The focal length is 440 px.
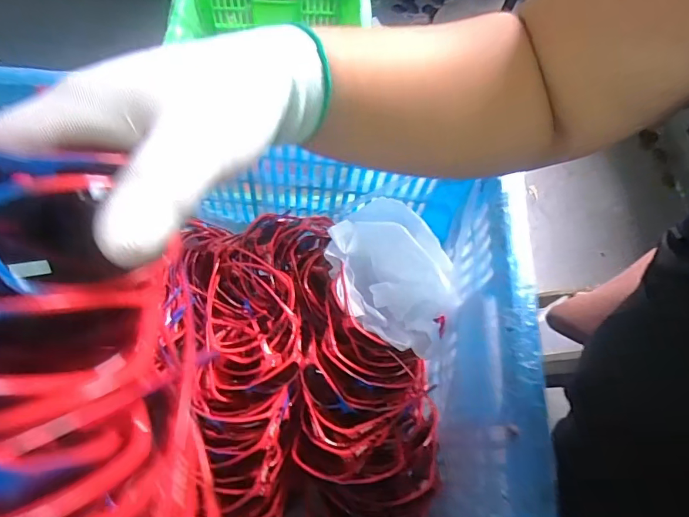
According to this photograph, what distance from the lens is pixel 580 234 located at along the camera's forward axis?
1.33 metres

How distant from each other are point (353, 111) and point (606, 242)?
1.31 meters

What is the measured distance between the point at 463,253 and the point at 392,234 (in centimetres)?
8.7

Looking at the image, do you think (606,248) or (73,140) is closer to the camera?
(73,140)

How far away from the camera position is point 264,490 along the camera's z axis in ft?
1.58

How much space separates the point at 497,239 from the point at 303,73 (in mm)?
289

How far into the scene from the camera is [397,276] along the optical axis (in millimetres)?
560

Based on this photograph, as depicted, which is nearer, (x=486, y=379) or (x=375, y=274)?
(x=486, y=379)

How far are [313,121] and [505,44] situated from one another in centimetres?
13.7

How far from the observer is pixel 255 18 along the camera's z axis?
1234mm

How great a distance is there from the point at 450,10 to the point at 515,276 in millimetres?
1663

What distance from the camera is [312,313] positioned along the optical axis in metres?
0.62

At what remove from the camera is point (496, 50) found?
271 millimetres

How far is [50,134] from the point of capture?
6.39 inches

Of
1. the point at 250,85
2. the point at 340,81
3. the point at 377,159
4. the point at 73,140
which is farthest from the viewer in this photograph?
the point at 377,159

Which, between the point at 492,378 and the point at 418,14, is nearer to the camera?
the point at 492,378

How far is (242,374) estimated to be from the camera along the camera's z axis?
0.57 meters

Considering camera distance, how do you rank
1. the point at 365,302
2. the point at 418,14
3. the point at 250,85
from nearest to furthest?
the point at 250,85 < the point at 365,302 < the point at 418,14

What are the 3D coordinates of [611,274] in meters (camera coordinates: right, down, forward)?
(0.756, 0.042, 1.316)

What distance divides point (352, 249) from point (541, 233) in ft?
3.19

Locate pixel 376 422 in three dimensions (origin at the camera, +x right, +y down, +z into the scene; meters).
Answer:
(0.035, 0.183, 0.507)

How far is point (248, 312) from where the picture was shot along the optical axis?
612mm

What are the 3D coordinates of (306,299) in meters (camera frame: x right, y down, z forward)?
(-0.054, 0.057, 0.622)
